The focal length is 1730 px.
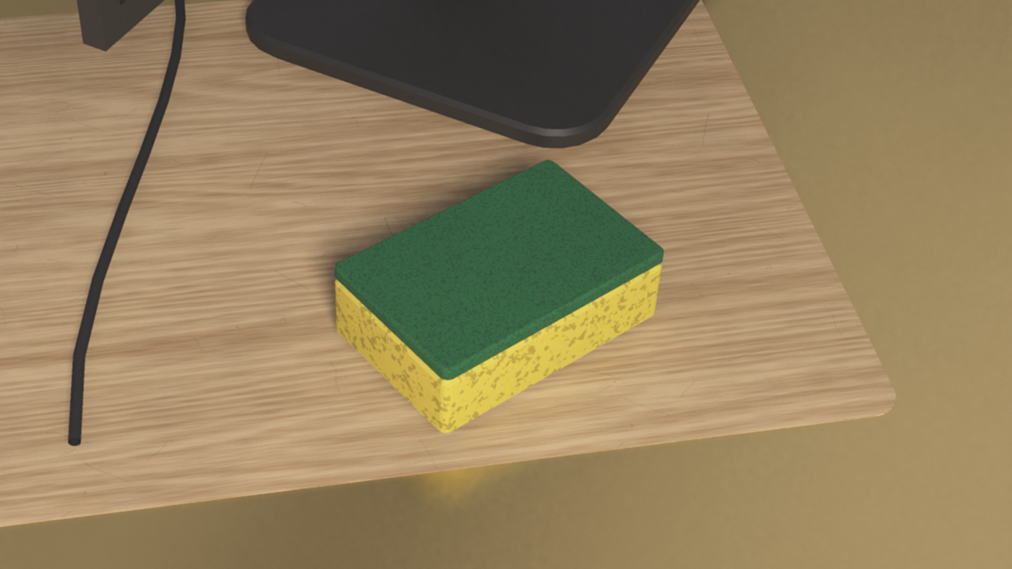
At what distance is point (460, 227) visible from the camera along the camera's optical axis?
620mm

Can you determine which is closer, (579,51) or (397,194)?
(397,194)

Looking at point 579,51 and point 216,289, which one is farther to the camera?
point 579,51

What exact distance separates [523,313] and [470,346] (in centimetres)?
2.4

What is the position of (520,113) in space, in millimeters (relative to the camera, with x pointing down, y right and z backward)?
(-70, 6, -706)

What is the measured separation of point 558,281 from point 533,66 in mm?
158

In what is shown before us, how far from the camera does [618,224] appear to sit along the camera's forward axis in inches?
24.59

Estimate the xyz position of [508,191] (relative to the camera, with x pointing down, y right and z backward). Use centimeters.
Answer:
(-3.4, 0.1, -63.5)

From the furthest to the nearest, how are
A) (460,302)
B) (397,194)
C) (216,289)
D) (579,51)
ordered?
(579,51) → (397,194) → (216,289) → (460,302)

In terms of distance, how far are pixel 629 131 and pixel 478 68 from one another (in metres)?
0.069

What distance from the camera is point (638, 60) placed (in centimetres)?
73.7

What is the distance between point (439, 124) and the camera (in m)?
0.715

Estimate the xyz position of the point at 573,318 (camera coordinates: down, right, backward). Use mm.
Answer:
(12, 23, -600)

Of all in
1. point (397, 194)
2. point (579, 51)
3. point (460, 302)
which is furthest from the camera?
point (579, 51)

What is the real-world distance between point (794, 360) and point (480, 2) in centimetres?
23.5

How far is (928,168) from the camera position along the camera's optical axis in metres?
0.710

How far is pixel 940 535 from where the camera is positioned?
571mm

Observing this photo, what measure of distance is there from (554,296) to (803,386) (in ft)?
0.319

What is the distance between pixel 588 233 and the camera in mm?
620

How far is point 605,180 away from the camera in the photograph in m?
0.694

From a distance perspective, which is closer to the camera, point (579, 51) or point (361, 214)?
point (361, 214)

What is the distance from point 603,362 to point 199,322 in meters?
0.146

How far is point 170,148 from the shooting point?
27.37 inches
